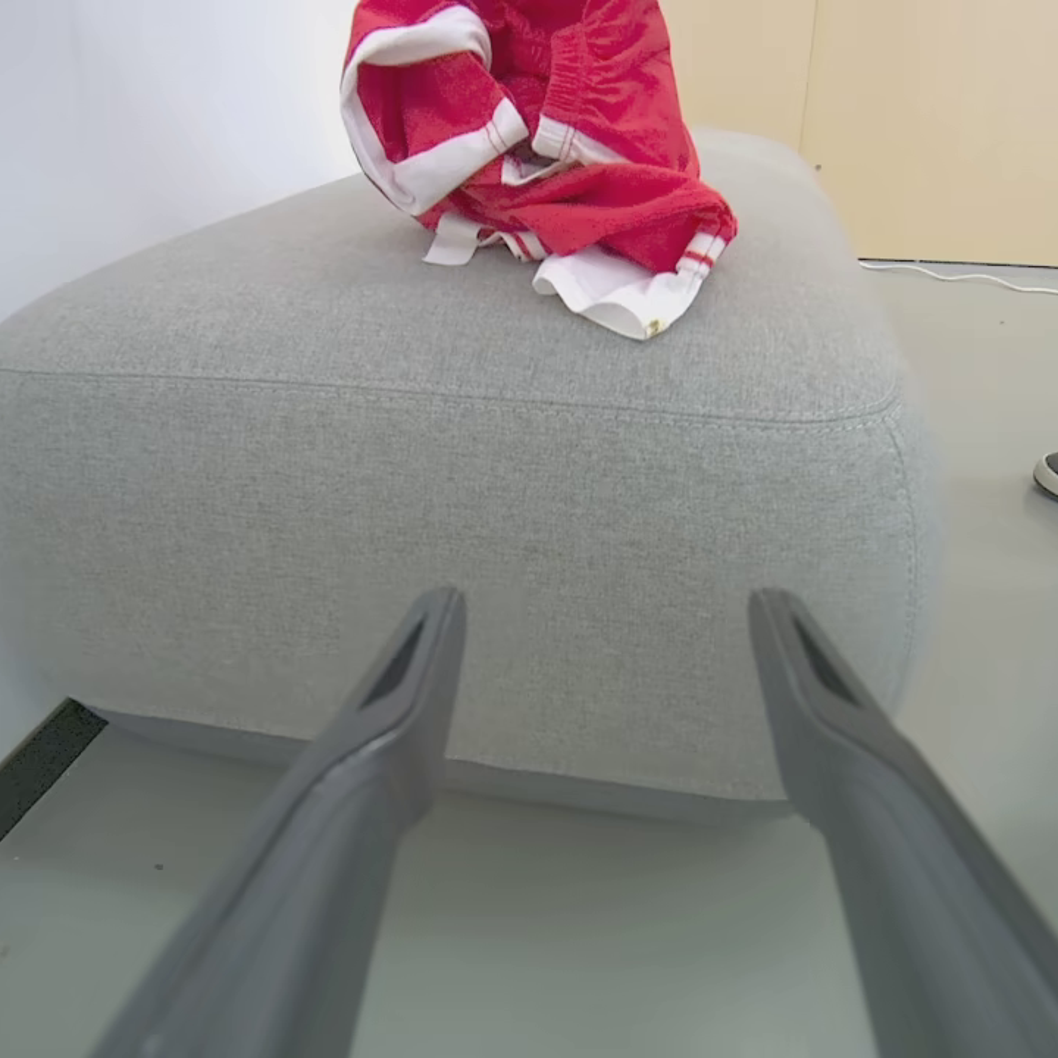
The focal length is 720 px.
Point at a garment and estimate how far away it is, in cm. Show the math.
Location: (520, 141)
Edges: (363, 169), (698, 169)
Span in the image = 698 - 363 = 335 px
Real span ≈ 15.9 cm
Depth = focal length × real span / span in the image = 720 × 15.9 / 335 = 34.2 cm
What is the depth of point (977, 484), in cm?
88.3
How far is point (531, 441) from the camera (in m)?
0.304
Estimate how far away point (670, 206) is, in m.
0.312
